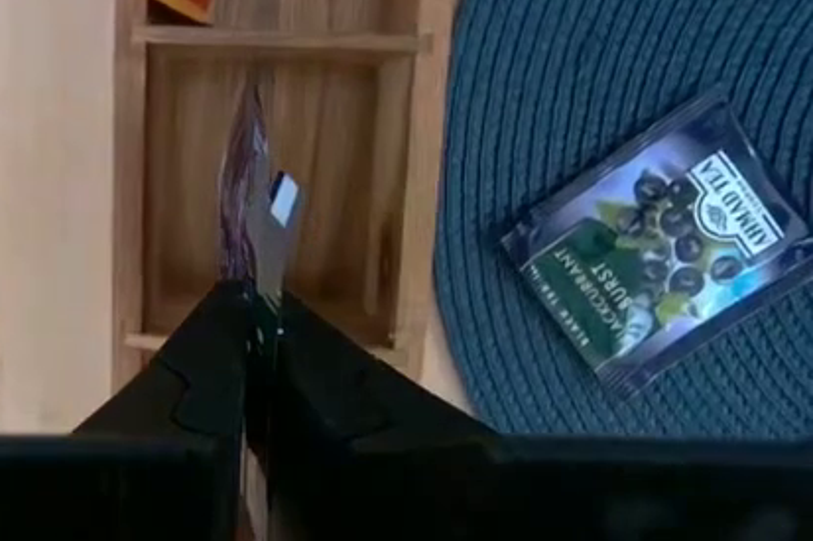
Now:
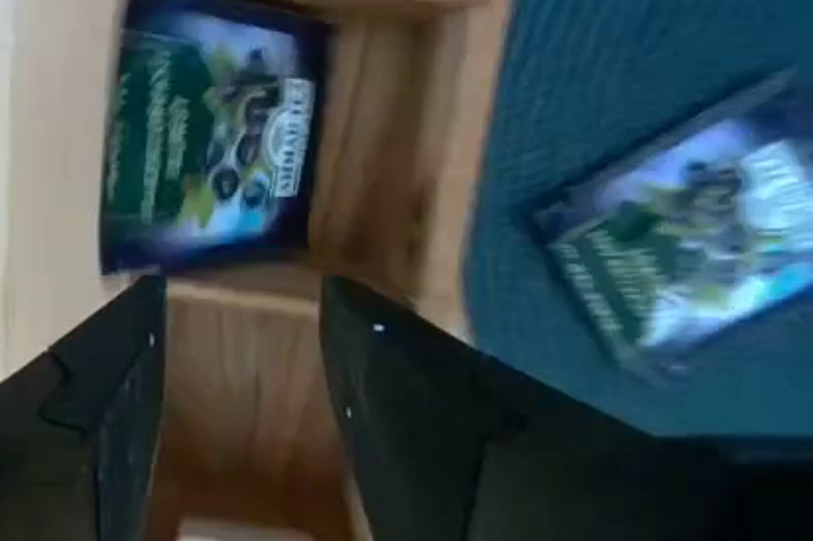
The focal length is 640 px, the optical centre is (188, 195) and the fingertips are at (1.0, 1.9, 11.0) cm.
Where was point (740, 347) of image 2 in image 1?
[704, 352]
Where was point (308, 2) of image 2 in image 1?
[263, 57]
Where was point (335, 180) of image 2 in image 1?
[307, 218]
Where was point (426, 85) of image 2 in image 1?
[381, 127]
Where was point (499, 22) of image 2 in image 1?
[443, 63]
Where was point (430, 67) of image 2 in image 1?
[383, 110]
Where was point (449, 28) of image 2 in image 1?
[397, 74]
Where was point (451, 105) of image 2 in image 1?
[406, 145]
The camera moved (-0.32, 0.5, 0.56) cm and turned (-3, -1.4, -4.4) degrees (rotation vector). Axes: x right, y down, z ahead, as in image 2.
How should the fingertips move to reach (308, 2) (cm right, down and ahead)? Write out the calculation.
In image 1: (263, 57)
Lens distortion: small
Without the rotation = (263, 57) rotated by (3, 1.4, 4.4) degrees = (292, 28)
Disparity in y = 28 - 2 = 26 px
Pixels from centre = 28 - 195 = -167 px
Depth = (focal length * move down - pixels from centre * move ahead) / disparity = (640 * 0.5 - (-167) * 0.56) / 26 = (320 - (-93.52)) / 26 = 413.52 / 26 = 15.9 cm
Right of the camera = (x - centre x) * depth / focal length = (308 - 188) * 15.9 / 640 = 3.0 cm
Down from the camera = (y - centre y) * depth / focal length = (2 - 195) * 15.9 / 640 = -4.8 cm
Offset = (right, down, depth) - fingertips = (3.0, -4.8, 15.9) - (1.0, 1.9, 11.0) = (2.0, -6.7, 4.9) cm
Between the fingers? no
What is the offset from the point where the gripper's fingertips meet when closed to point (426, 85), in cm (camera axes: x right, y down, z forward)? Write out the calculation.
In image 1: (381, 127)
Lens distortion: small
Without the rotation = (381, 127) rotated by (3, 1.4, 4.4) degrees = (406, 108)
Disparity in y = 108 - 85 = 23 px
Pixels from centre = 108 - 195 = -87 px
Depth = (focal length * move down - pixels from centre * move ahead) / disparity = (640 * 0.5 - (-87) * 0.56) / 23 = (320 - (-48.72)) / 23 = 368.72 / 23 = 16.0 cm
Right of the camera = (x - centre x) * depth / focal length = (426 - 188) * 16.0 / 640 = 6.0 cm
Down from the camera = (y - centre y) * depth / focal length = (85 - 195) * 16.0 / 640 = -2.8 cm
Offset = (right, down, depth) - fingertips = (6.0, -2.8, 16.0) - (1.0, 1.9, 11.0) = (5.0, -4.7, 5.0) cm
Between the fingers? no
